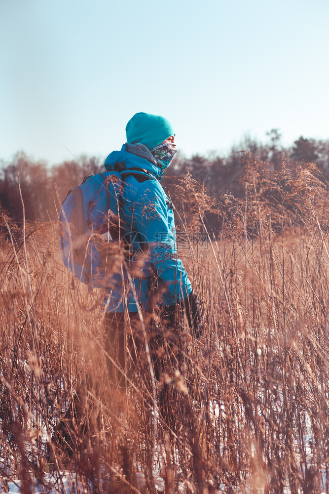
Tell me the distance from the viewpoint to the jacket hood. 7.0 ft
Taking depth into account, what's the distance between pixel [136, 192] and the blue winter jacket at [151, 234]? 0.7 ft
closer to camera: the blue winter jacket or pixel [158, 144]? the blue winter jacket
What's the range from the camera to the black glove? 6.8 ft
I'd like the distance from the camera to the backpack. 6.1 ft
